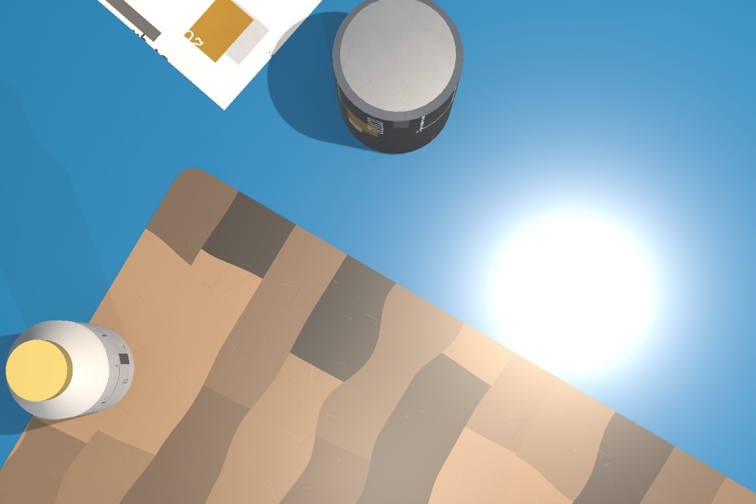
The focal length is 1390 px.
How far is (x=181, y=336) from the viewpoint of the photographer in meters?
0.807

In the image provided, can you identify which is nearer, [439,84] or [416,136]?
[439,84]

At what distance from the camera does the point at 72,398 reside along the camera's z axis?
2.310 feet

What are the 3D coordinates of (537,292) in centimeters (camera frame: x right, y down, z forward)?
(9.3, 2.4, 80.9)

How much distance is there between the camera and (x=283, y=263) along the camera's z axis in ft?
2.659

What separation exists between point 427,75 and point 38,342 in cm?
23.2

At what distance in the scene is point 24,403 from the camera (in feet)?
2.329

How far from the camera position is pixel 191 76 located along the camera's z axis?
0.819 meters

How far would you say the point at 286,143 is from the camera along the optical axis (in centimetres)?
81.6

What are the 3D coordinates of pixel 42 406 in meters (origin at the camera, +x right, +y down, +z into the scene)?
(-0.169, 0.078, 0.704)

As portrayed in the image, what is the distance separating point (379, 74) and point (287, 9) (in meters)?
0.148

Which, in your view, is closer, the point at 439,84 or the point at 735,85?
the point at 439,84

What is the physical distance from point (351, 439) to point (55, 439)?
0.559 ft

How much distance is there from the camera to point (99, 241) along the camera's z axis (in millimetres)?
812

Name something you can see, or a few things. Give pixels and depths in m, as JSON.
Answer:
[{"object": "can", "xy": [397, 72], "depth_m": 0.696}]

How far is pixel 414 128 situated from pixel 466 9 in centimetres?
12.6

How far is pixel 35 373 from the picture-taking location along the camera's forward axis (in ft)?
2.232

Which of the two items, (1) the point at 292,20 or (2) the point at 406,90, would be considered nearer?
(2) the point at 406,90
